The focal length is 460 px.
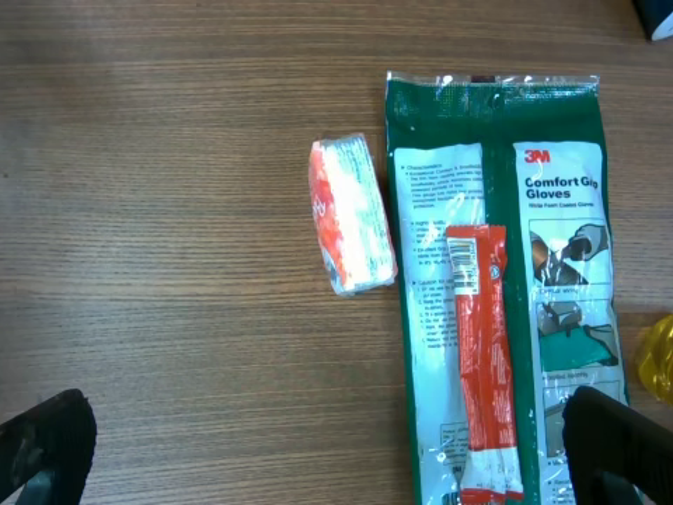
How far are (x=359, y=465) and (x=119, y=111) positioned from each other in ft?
0.786

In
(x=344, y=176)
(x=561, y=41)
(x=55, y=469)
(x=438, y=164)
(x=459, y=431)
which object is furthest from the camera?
(x=561, y=41)

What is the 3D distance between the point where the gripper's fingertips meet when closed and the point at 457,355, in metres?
0.166

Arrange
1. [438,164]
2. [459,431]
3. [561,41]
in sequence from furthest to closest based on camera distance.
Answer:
[561,41] > [438,164] > [459,431]

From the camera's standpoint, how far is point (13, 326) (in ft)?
0.779

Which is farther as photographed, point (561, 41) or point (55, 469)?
point (561, 41)

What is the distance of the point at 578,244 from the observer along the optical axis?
0.262m

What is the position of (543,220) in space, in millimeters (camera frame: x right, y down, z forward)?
(118, -18, 261)

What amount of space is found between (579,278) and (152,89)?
0.267 m

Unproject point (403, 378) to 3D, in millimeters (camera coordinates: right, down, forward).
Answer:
(38, 72, 260)

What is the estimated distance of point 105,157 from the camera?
25.1cm

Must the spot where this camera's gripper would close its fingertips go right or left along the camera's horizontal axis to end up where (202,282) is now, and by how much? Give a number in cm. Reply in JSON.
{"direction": "left", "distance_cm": 7.2}

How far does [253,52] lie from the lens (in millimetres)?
267

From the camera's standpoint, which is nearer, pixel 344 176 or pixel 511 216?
pixel 344 176

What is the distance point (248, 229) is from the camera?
25.7 centimetres

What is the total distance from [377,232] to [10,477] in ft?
0.540

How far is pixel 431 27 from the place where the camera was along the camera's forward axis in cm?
28.3

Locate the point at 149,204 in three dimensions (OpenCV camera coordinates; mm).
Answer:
(-104, -27, 252)

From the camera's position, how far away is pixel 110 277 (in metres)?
0.246

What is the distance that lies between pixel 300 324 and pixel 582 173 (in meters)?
0.187

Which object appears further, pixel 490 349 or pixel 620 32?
pixel 620 32

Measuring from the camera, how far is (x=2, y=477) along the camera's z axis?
67 mm

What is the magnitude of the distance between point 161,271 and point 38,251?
6.6 centimetres

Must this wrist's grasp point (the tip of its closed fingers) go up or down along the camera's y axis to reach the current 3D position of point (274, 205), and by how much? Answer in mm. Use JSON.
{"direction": "up", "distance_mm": 61}

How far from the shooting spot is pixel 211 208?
0.839 ft

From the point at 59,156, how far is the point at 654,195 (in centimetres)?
35.9

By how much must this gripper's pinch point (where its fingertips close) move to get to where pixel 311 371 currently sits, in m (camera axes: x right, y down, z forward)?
(-0.012, 0.032, 0.159)
